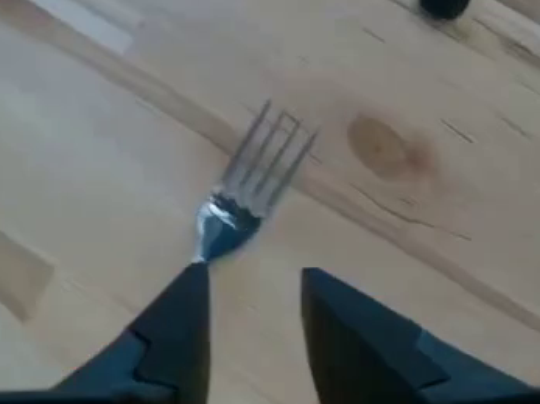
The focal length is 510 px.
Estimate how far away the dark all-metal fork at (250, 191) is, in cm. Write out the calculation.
Physical size ≈ 2.4 cm
Edge pixels: (223, 175), (275, 207)
Size in the image = sqrt((275 - 223)^2 + (207 - 175)^2) = 61 px
Depth = focal length * physical size / size in the image = 510 * 2.4 / 61 = 20.1 cm
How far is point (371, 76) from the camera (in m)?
0.188
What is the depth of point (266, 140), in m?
0.198
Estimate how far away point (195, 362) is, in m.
0.073
